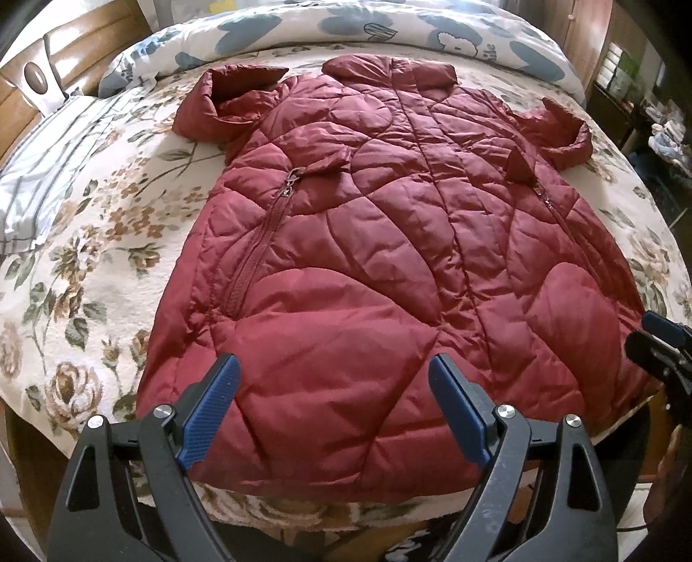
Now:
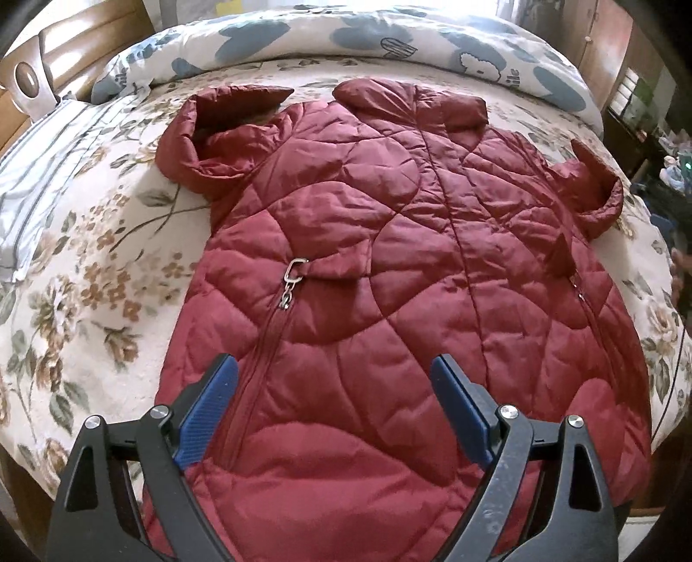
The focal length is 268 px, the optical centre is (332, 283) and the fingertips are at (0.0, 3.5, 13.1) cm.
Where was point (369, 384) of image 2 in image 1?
[352, 232]
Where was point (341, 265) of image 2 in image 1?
[328, 161]
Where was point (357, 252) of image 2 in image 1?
[339, 151]
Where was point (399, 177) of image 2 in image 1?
[374, 116]
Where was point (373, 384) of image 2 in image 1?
[356, 232]
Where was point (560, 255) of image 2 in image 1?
[516, 165]
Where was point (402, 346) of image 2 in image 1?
[378, 210]
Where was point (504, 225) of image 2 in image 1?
[466, 148]
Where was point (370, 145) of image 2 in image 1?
[351, 99]
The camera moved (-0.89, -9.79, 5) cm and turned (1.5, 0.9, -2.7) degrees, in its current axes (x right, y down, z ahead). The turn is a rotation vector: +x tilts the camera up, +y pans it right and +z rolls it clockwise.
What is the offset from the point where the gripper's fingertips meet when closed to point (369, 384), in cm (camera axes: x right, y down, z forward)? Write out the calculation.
Match in image 1: (352, 232)
Lens distortion: small
With the camera's turn undone = (352, 232) rotated by (-1.5, -0.9, 2.7) degrees = (350, 240)
Shift in y = 240 - 384 = -144 px
Pixels from centre = 240 - 283 = -43 px
Depth = (focal length × move down - pixels from centre × move ahead) / shift = (268 × (-9.79) - (-43) × 5) / (-144) = (-2623.72 - (-215)) / (-144) = -2408.72 / (-144) = 16.7 cm
Right of the camera ≈ 2.4 cm
Down from the camera ≈ 6.7 cm
From the fingertips = (right, down, depth) - fingertips = (2.4, 6.7, 16.7) - (0.0, 3.5, 13.1) = (2.4, 3.2, 3.6) cm
Would closing now pinch that exact spot? no
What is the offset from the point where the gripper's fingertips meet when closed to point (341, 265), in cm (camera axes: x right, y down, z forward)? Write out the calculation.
Match in image 1: (328, 161)
Lens distortion: too large to triangulate
Estimated depth ≈ 19.3 cm
Right of the camera = (x - centre x) × depth / focal length = (341 - 332) × 19.3 / 268 = 0.6 cm
Down from the camera = (y - centre y) × depth / focal length = (265 - 283) × 19.3 / 268 = -1.3 cm
From the fingertips = (right, down, depth) - fingertips = (0.6, -1.3, 19.3) - (0.0, 3.5, 13.1) = (0.6, -4.8, 6.2) cm
Would closing now pinch that exact spot? no
